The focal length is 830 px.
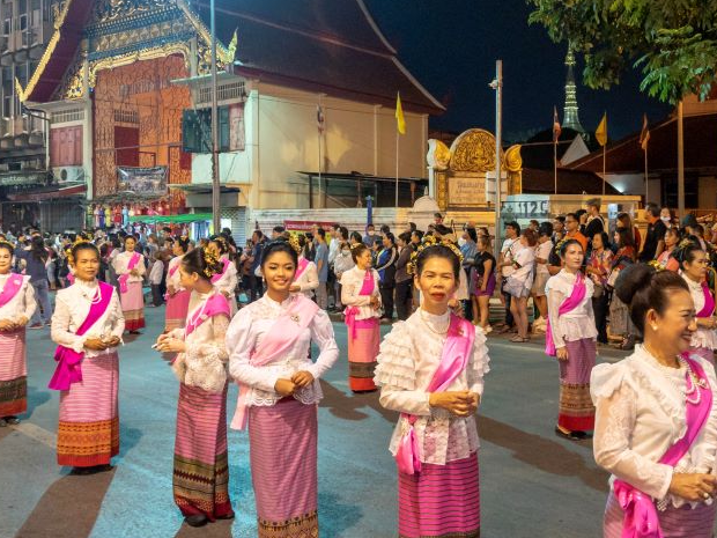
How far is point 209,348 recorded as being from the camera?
5160 mm

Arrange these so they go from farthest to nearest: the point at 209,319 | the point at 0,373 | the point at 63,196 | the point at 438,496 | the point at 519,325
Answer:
the point at 63,196 > the point at 519,325 > the point at 0,373 > the point at 209,319 > the point at 438,496

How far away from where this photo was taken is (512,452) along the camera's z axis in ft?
21.5

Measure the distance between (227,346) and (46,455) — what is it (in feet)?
10.4

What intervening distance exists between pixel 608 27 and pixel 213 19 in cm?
1199

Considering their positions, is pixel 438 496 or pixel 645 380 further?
pixel 438 496

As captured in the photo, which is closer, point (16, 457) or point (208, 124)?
point (16, 457)

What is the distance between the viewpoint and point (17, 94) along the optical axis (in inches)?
1483

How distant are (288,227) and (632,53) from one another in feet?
41.7

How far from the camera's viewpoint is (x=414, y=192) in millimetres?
30143

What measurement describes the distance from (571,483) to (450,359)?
8.56 ft

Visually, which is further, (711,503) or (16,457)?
(16,457)

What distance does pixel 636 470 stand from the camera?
273cm

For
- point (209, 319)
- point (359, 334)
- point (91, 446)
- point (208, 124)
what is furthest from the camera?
point (208, 124)

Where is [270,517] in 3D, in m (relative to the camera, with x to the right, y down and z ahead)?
(-0.46, 1.29, 4.30)

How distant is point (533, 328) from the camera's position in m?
13.5

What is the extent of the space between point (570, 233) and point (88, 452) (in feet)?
26.6

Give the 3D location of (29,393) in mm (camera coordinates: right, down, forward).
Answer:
(-3683, 1400, 9432)

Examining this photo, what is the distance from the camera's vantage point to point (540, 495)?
548cm

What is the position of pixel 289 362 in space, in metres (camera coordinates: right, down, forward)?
(-0.37, 0.50, 4.47)

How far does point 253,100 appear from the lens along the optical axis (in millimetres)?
25819

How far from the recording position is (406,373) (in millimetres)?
3672

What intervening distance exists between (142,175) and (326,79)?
7.66m
